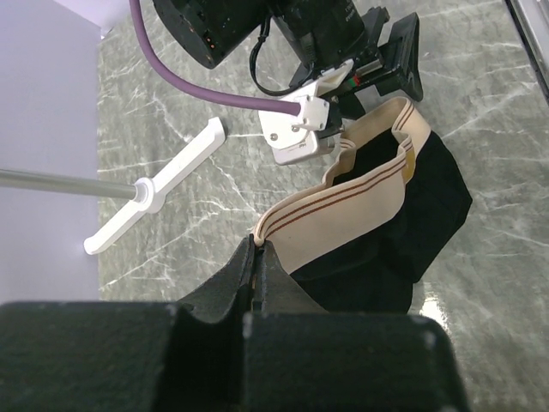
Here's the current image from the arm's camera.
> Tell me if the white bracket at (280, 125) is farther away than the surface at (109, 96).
Nope
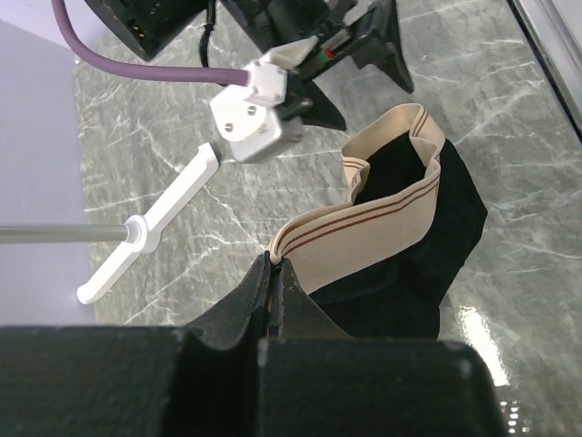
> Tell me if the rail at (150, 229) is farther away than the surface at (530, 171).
Yep
